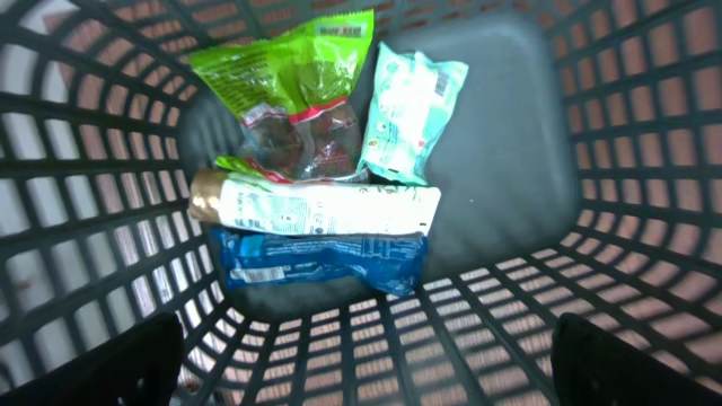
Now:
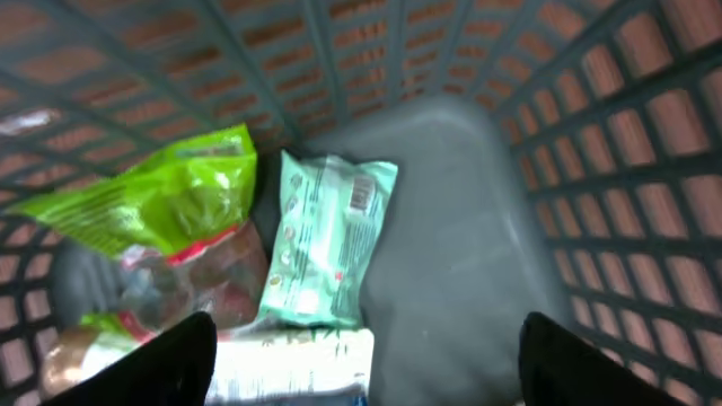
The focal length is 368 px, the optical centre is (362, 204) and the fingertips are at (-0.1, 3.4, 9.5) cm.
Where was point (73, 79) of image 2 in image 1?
out of view
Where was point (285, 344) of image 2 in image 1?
[377, 192]
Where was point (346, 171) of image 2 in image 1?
[430, 66]
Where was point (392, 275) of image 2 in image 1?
[452, 154]
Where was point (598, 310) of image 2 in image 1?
[603, 187]
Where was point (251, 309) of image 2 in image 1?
[349, 165]
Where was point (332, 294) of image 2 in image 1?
[415, 157]
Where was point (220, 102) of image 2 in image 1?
out of view
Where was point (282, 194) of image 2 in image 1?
[377, 77]
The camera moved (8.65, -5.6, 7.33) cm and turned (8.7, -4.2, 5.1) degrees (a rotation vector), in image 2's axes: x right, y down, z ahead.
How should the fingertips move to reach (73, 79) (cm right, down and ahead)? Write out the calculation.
Same point in image 1: out of view, so can't triangulate
Depth ≈ 13.6 cm
Right of the camera = (x - centre x) · depth / focal length = (73 - 362) · 13.6 / 368 = -10.7 cm
Down from the camera = (y - centre y) · depth / focal length = (79 - 204) · 13.6 / 368 = -4.6 cm
Offset = (right, down, depth) - fingertips = (-10.7, -4.6, 13.6) - (-0.1, 3.4, 9.5) = (-10.6, -8.0, 4.1) cm
Between the fingers? no
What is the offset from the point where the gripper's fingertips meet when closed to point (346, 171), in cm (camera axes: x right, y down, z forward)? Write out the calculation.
Same point in image 1: (430, 66)
Lens distortion: small
Corrected for the turn = (430, 66) rotated by (-8.7, 4.2, -5.1) degrees = (445, 119)
Disparity in x = 445 - 346 = 99 px
Pixels from centre = 445 - 362 = 83 px
Depth = (focal length · move right - pixels from centre · move ahead) / disparity = (368 · 8.65 - 83 · 7.33) / 99 = (3183.2 - 608.39) / 99 = 2574.81 / 99 = 26.0 cm
Right of the camera = (x - centre x) · depth / focal length = (346 - 362) · 26.0 / 368 = -1.1 cm
Down from the camera = (y - centre y) · depth / focal length = (171 - 204) · 26.0 / 368 = -2.3 cm
Offset = (right, down, depth) - fingertips = (-1.1, -2.3, 26.0) - (-0.1, 3.4, 9.5) = (-1.0, -5.7, 16.5) cm
Between the fingers? no
